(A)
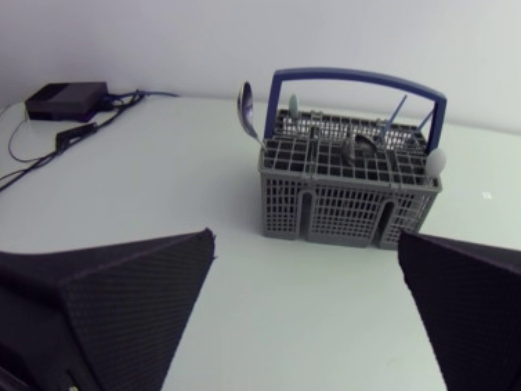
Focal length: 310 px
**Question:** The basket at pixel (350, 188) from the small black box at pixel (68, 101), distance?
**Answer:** 680 mm

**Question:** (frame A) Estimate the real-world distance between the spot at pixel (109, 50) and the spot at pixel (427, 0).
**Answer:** 773 mm

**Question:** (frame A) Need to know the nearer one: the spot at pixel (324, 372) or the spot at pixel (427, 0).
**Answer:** the spot at pixel (324, 372)

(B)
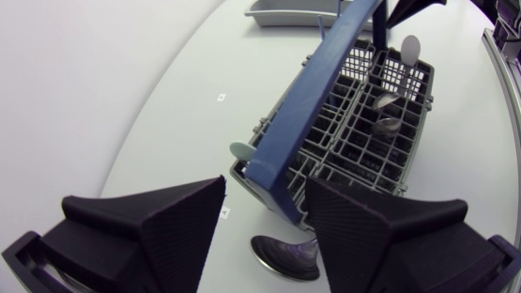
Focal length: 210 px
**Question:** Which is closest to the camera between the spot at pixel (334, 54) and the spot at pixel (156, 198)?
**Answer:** the spot at pixel (156, 198)

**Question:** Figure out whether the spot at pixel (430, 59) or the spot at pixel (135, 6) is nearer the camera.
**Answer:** the spot at pixel (430, 59)

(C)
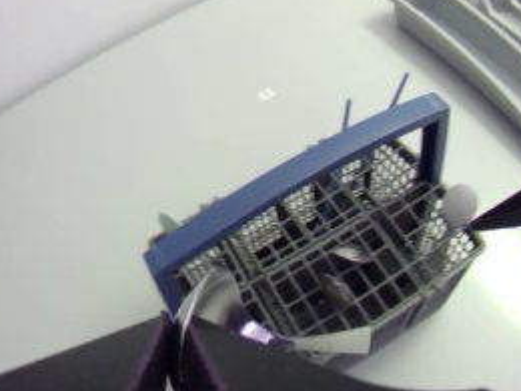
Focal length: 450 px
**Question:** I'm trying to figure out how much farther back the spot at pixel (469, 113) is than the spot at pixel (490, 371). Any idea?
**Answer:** 162 mm

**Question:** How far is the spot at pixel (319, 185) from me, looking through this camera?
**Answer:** 355 mm

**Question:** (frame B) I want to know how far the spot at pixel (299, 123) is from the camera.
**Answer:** 98 mm

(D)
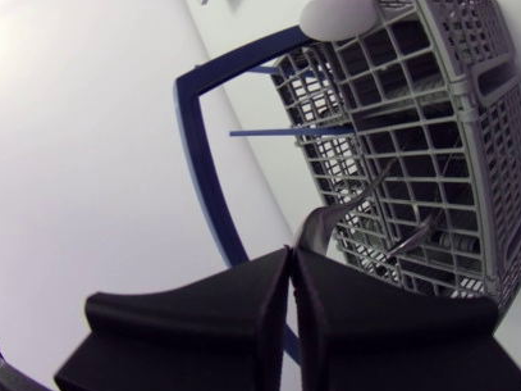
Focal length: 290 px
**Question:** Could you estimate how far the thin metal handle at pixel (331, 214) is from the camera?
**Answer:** 123 mm

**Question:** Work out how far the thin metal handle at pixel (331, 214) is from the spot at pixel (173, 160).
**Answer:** 598 mm

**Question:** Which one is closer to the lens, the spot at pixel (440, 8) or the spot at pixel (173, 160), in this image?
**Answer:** the spot at pixel (440, 8)

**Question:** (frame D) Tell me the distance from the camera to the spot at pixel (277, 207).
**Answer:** 741 mm

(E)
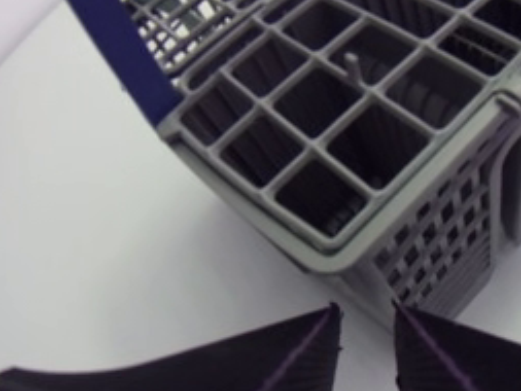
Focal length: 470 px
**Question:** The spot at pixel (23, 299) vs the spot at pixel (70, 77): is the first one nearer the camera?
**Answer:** yes

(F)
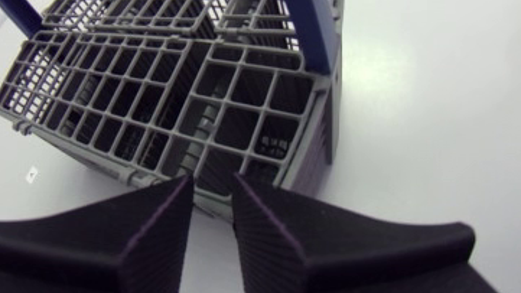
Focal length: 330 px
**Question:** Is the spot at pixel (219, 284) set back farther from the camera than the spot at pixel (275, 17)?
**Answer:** yes

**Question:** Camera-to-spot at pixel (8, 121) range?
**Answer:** 340 mm

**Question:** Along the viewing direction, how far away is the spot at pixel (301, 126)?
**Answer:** 124 mm

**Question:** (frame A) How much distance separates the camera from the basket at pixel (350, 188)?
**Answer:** 344 mm

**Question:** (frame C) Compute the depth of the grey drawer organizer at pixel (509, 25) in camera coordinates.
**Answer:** 575 mm

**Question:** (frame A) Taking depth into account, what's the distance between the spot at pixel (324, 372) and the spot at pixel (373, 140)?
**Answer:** 292 mm

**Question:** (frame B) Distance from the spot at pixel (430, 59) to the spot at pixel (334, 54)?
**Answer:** 372 mm

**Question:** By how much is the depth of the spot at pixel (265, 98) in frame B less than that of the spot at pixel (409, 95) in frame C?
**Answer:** 161 mm

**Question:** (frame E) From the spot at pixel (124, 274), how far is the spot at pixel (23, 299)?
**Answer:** 102 mm

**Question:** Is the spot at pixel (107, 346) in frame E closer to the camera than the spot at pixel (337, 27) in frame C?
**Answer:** yes

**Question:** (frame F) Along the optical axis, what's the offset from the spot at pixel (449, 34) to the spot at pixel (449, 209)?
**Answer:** -51 mm

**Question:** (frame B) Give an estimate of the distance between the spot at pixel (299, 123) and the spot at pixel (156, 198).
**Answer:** 69 mm

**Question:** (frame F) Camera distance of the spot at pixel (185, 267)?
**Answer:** 230 mm

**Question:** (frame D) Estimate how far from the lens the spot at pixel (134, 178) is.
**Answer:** 636 mm

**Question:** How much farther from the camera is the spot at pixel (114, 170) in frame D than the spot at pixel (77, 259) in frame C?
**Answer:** 138 mm

